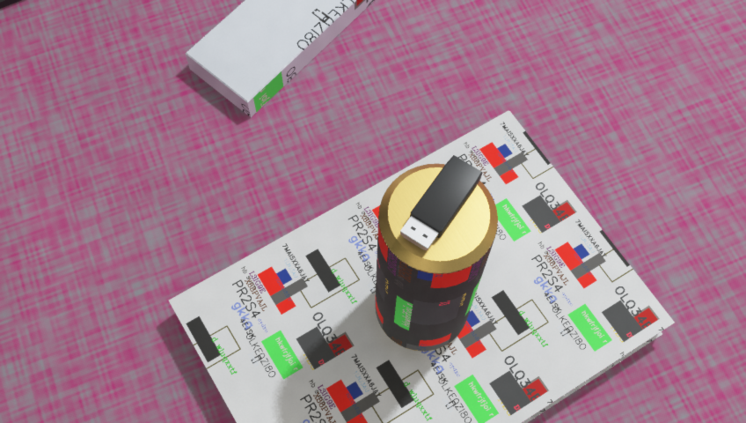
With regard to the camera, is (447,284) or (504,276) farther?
(504,276)

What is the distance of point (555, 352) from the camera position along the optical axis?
51.9 centimetres

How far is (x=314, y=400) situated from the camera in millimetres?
506

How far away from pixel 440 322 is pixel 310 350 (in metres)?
0.09

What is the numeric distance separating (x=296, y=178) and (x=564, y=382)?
0.681ft

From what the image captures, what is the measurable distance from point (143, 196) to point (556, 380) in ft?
0.91

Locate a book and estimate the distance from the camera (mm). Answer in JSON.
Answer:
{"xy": [511, 344], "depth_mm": 520}

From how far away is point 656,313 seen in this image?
529 millimetres

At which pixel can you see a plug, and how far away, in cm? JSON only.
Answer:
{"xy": [441, 203], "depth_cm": 39.9}

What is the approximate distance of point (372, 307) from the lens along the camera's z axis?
0.53 metres

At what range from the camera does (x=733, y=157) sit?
23.50 inches

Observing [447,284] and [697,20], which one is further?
[697,20]

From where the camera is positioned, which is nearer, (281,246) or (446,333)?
(446,333)

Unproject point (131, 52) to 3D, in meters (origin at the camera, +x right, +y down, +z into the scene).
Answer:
(-0.164, -0.108, 0.625)

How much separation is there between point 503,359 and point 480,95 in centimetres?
18.7

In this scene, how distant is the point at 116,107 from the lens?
1.992 feet

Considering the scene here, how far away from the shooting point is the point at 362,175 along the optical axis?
58.9 centimetres

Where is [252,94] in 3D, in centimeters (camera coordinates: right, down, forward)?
(-7.7, -7.4, 58.9)

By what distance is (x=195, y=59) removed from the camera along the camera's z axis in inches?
23.58
